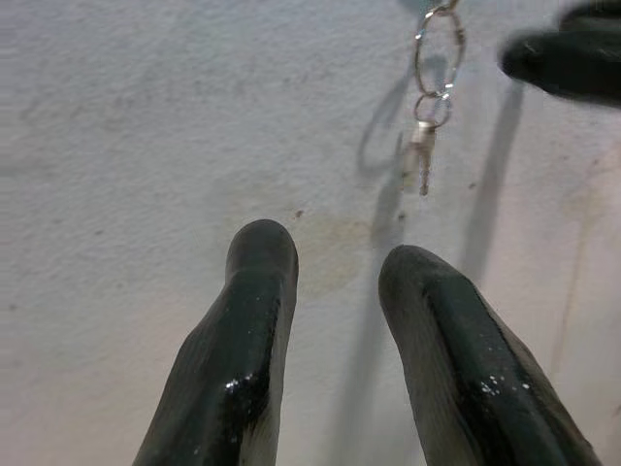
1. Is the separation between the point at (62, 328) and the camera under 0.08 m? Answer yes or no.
No.
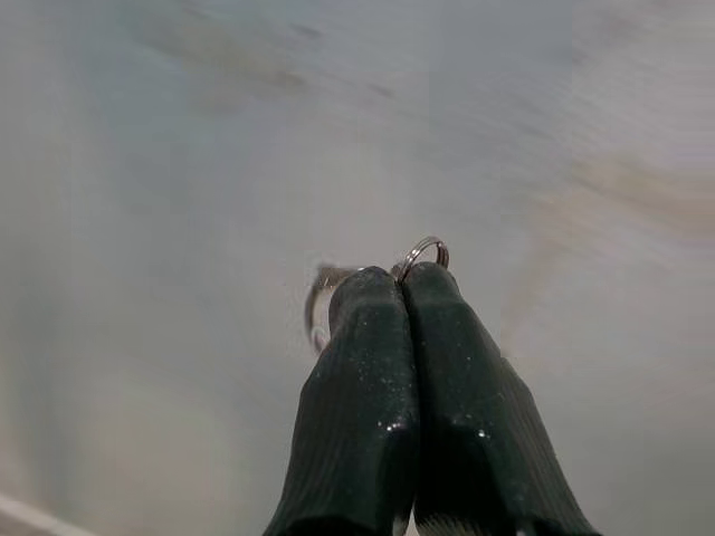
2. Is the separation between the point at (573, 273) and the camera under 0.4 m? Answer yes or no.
Yes.
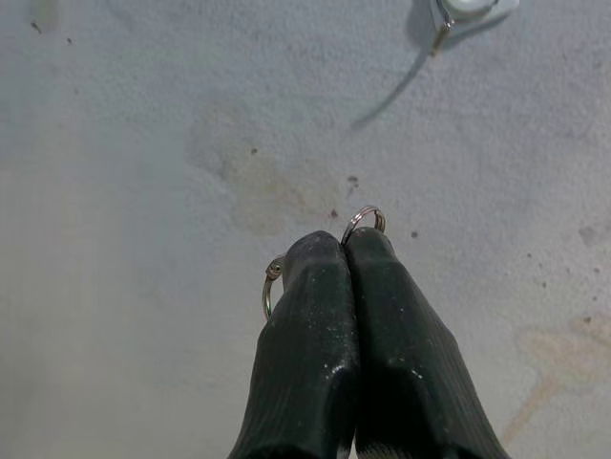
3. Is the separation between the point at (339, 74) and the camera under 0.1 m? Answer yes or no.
No.
